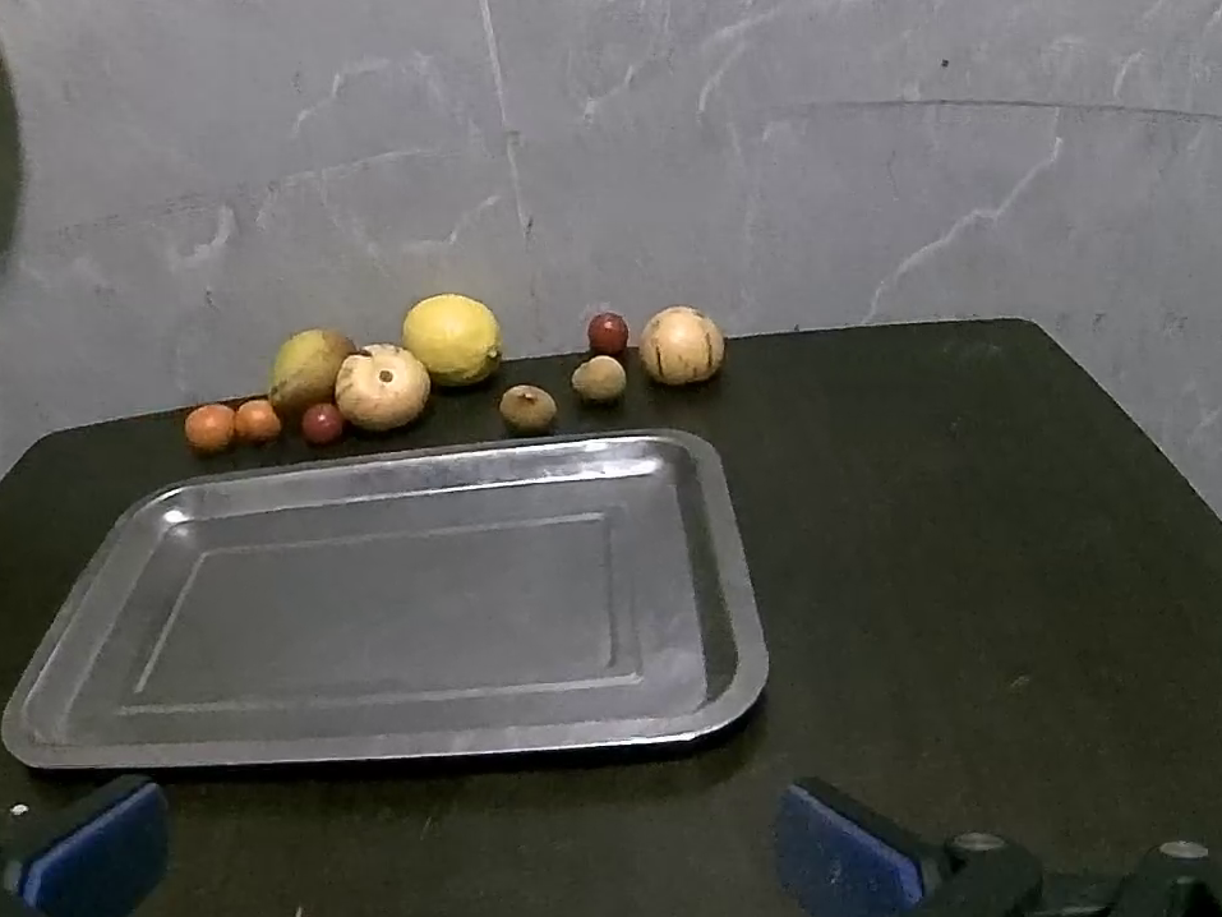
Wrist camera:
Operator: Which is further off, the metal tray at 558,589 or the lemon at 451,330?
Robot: The lemon.
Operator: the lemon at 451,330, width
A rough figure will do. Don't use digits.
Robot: Six centimetres.
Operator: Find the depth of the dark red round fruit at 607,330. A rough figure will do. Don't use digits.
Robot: Fifty-six centimetres.
